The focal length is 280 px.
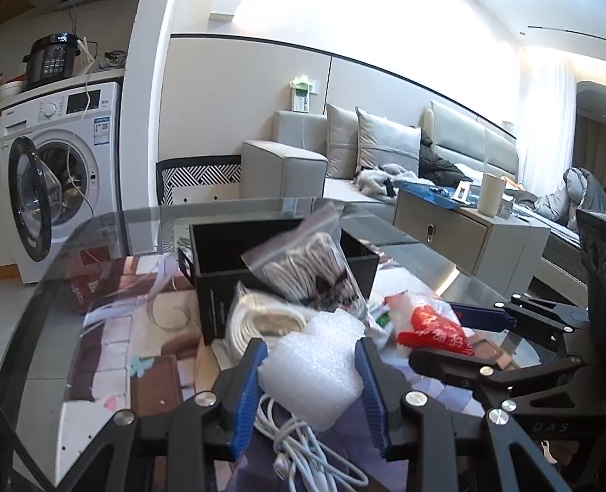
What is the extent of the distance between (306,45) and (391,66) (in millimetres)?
713

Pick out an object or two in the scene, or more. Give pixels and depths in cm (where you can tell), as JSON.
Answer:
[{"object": "bagged white rope coil", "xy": [264, 325]}, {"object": "black open box", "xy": [222, 261], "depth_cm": 34.1}, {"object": "packet", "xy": [429, 328], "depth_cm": 15.2}]

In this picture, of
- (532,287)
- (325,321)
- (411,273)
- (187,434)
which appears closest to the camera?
(187,434)

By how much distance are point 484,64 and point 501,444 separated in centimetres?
352.8

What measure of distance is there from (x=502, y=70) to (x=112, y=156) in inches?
151.44

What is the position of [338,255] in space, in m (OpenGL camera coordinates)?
(0.029, -0.007, -0.226)

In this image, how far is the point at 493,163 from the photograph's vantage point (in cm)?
245.3

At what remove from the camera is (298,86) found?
1547 millimetres

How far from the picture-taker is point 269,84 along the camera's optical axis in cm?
154.6

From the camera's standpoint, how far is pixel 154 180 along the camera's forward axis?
1.311 m

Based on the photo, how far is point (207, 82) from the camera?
1401 millimetres

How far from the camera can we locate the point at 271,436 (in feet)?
0.494

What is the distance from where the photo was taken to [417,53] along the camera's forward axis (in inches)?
72.14

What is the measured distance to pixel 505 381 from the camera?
0.102m

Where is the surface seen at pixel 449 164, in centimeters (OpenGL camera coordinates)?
(98.8, 57.5, -168.3)

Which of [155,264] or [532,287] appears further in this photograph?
[532,287]

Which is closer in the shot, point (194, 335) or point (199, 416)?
point (199, 416)

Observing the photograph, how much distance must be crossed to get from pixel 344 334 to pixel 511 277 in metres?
1.135
